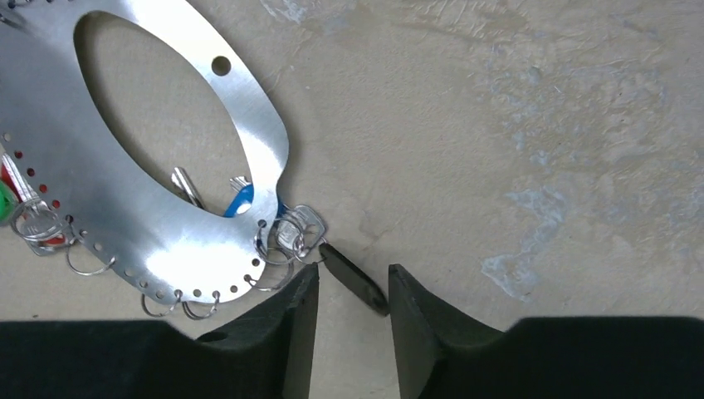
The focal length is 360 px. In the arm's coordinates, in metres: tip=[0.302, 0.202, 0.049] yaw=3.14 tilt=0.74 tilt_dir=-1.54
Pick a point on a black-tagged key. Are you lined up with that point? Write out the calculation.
Black-tagged key: pixel (355, 280)
Going straight down, the gripper lands at: (357, 250)
Offset right in the picture ≈ 0.000 m
Offset up in the picture ≈ -0.013 m
Picture right, in the arm's axes = (cos(yaw), sin(yaw)) = (cos(3.14), sin(3.14)) = (-1.000, 0.002)
Picture up, in the arm's axes = (-sin(yaw), cos(yaw)) = (-0.002, -1.000)
Move = offset right · picture right + offset up · picture up = 0.000 · (-1.000, 0.002) + (-0.013) · (-0.002, -1.000) = (0.000, 0.013) m
New position = tip + move = (0.302, 0.202) + (0.000, 0.013) = (0.302, 0.215) m
Distance to move = √(0.000² + 0.013²) = 0.013 m
Lined up (within 0.02 m)? 0.013 < 0.02, so yes
